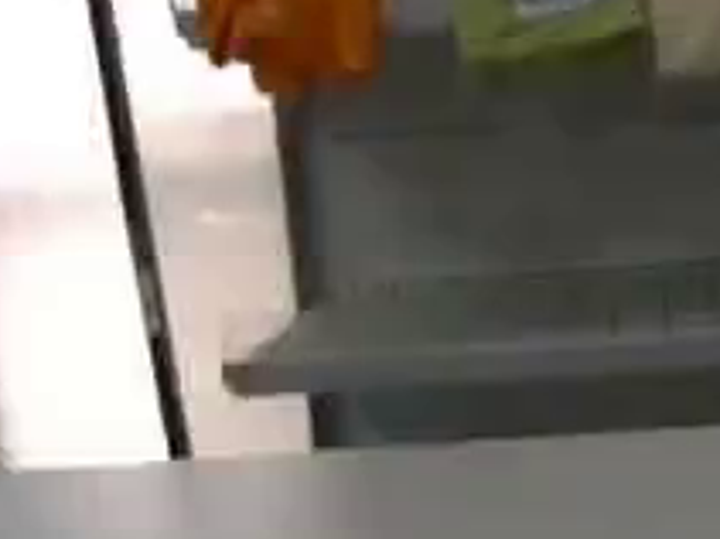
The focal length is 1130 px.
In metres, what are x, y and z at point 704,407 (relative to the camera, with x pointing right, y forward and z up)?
(0.464, 1.483, -0.184)

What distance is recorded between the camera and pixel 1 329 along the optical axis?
2.054 m

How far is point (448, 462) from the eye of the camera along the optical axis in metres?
0.627

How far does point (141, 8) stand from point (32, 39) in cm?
19.4

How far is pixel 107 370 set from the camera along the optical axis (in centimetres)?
200.9

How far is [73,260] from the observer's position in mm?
1996

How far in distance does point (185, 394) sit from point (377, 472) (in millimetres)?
1351

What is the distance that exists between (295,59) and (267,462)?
60.9 cm

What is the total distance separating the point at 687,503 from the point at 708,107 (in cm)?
104.4

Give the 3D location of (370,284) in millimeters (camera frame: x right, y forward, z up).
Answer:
(19, 1610, -23)

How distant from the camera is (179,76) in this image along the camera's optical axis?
1.873 metres

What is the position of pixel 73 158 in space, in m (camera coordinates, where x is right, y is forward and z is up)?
(-0.430, 1.967, 0.164)

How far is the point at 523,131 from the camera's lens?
152.7cm

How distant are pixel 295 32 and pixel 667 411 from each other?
27.56 inches

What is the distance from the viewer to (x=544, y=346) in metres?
1.189

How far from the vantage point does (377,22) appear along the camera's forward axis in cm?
118.9

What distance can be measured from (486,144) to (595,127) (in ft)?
0.483

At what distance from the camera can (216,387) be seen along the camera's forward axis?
6.303 ft
